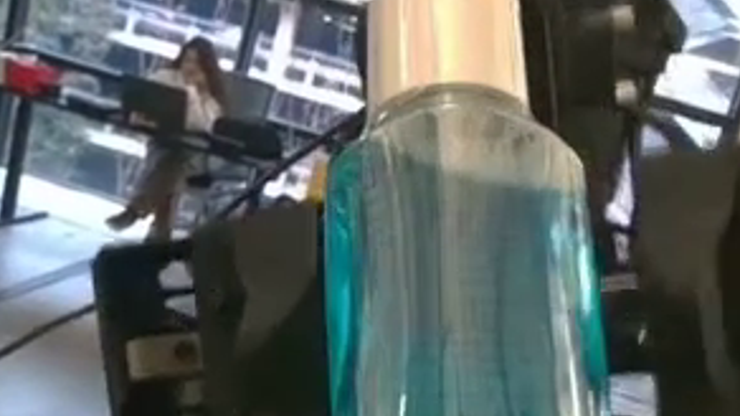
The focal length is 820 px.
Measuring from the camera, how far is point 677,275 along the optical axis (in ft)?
0.511

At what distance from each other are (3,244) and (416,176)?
15.463ft

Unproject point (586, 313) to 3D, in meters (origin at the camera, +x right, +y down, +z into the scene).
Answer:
(0.026, 0.013, 0.098)

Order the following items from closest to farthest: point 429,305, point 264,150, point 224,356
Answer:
point 429,305 < point 224,356 < point 264,150

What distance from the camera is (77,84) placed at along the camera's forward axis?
15.459ft

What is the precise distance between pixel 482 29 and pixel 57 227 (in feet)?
16.925

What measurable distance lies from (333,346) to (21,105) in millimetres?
5182

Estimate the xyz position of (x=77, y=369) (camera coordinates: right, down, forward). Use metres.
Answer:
(-1.126, 0.625, 3.154)

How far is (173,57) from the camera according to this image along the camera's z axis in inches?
189.16

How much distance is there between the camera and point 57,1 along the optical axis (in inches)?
189.94

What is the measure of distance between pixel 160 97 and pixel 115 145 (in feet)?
1.474

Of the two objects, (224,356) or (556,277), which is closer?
(556,277)

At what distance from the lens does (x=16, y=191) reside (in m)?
4.923

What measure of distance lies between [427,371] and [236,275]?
8.8 cm

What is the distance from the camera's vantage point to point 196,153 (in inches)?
183.82

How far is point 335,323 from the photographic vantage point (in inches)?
4.09

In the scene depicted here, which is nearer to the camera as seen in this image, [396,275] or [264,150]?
[396,275]

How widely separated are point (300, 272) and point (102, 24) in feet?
16.382

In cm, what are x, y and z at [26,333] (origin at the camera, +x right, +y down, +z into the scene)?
(-139.4, 51.6, 334.9)

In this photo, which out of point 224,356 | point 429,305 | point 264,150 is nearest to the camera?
point 429,305

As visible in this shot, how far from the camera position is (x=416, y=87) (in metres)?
0.111

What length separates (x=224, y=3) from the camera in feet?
15.670
